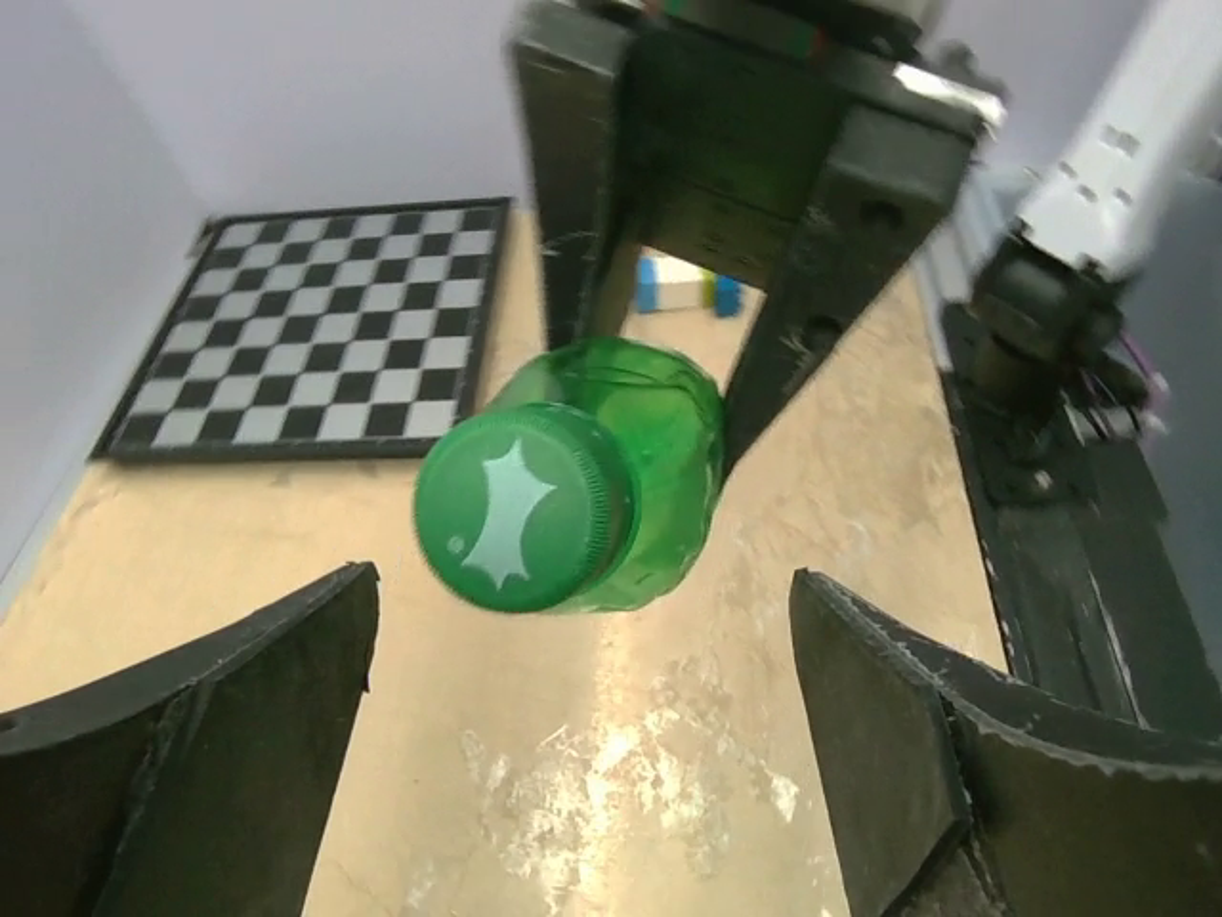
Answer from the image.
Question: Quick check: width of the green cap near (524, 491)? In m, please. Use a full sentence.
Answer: The green cap near (524, 491) has a width of 0.03 meters.

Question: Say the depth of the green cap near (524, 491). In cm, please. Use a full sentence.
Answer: The green cap near (524, 491) appears at a camera distance of 10 centimeters.

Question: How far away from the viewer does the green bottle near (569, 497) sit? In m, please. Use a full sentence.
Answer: The distance between the lens and the green bottle near (569, 497) is 0.10 meters.

